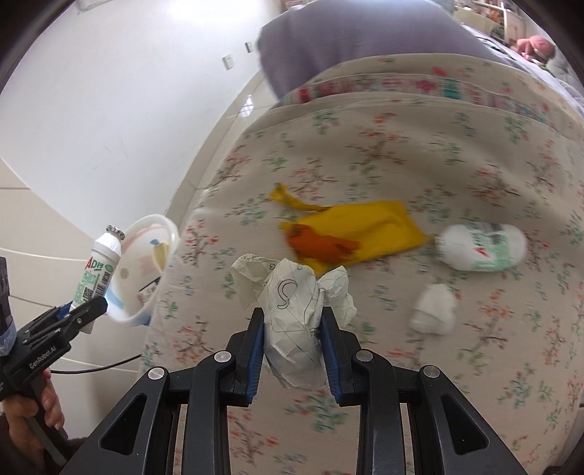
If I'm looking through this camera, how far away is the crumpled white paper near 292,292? Approx. 11.0 centimeters.
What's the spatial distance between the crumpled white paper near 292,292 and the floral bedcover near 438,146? Approx. 17.5 centimeters.
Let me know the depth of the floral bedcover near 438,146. Approx. 14.9 centimeters.
